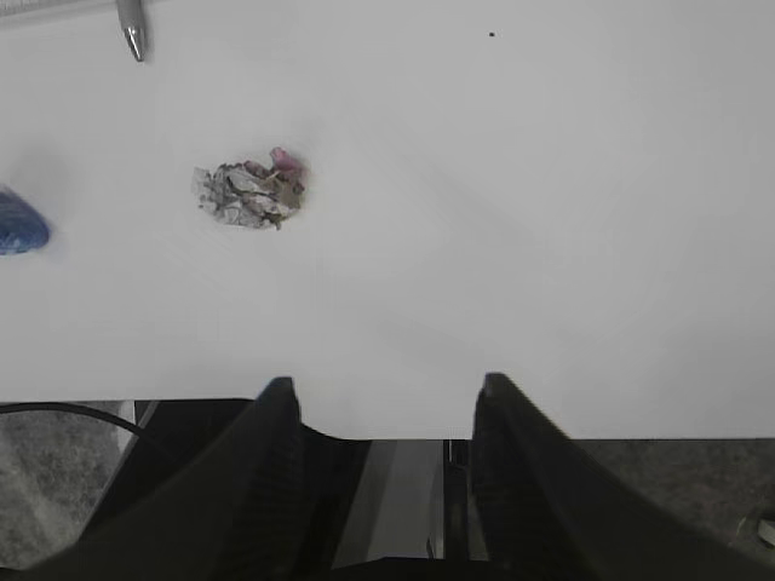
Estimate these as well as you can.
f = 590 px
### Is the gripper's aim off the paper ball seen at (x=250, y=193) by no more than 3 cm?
no

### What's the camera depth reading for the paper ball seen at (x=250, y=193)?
29.9 cm

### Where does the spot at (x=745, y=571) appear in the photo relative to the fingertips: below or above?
below

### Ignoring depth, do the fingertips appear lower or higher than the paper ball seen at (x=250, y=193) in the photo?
lower

